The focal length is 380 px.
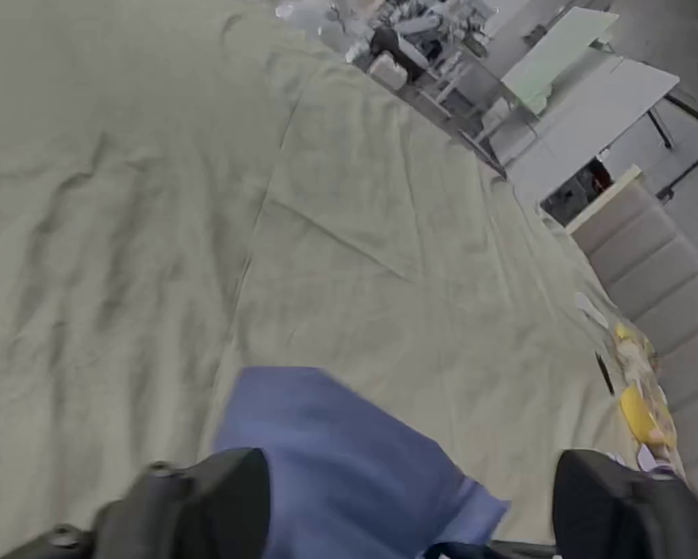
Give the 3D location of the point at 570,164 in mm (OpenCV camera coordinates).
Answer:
(1748, -947, 2651)

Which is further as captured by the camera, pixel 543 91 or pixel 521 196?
pixel 543 91

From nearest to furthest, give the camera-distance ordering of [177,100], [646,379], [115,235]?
[115,235] < [177,100] < [646,379]

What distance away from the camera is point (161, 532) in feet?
0.199

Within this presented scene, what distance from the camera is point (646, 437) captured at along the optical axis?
551 millimetres

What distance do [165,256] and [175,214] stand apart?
0.145 ft

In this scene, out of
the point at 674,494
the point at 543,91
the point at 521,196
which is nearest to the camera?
the point at 674,494

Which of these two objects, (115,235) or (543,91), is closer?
(115,235)

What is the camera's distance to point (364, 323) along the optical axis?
0.339 meters

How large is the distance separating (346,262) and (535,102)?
12.752ft

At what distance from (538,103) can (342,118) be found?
3.621 meters

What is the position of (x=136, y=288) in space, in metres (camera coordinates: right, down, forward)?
(-0.138, 0.006, 0.229)

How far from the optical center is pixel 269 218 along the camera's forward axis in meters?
0.352

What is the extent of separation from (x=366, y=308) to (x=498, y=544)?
226mm

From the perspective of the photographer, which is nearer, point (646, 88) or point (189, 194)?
point (189, 194)

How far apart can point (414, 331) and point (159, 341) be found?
23.9cm

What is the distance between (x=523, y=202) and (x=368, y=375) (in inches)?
39.58

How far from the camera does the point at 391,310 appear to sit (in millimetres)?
374

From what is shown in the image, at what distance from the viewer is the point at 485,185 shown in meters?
0.919

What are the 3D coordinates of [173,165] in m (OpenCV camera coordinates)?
(-0.158, -0.099, 0.314)

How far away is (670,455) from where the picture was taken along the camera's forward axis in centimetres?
61.9

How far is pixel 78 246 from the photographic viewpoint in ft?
0.713

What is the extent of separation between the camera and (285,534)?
178 millimetres
